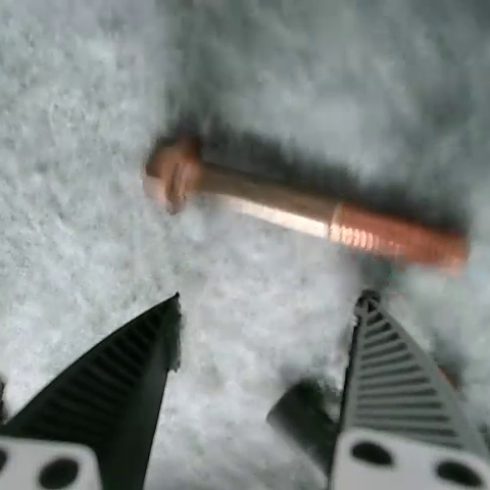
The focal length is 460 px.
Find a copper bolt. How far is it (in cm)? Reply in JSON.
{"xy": [178, 176], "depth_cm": 12.3}
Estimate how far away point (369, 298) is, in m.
0.121
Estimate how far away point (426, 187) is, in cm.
10.4
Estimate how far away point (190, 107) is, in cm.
11.5
